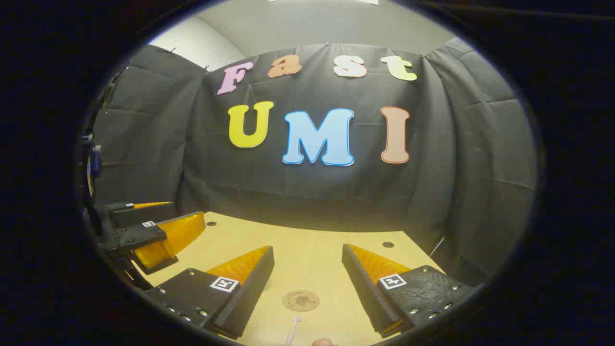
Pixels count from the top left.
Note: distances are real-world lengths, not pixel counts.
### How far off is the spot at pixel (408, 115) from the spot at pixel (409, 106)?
7.1 centimeters

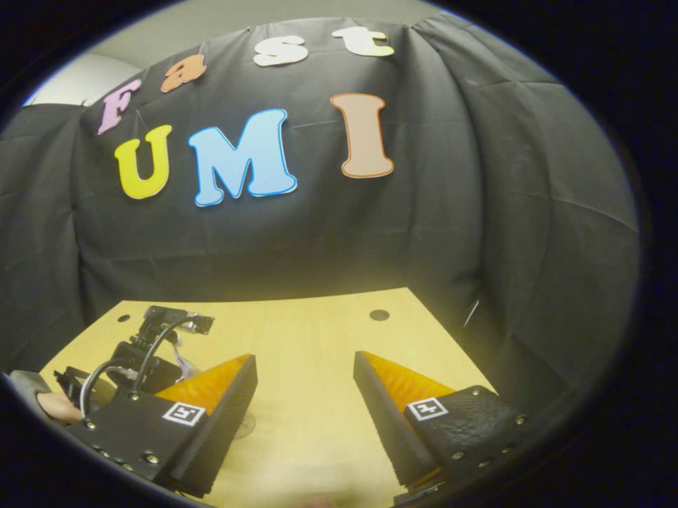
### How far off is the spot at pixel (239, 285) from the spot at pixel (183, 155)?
57.2 centimeters

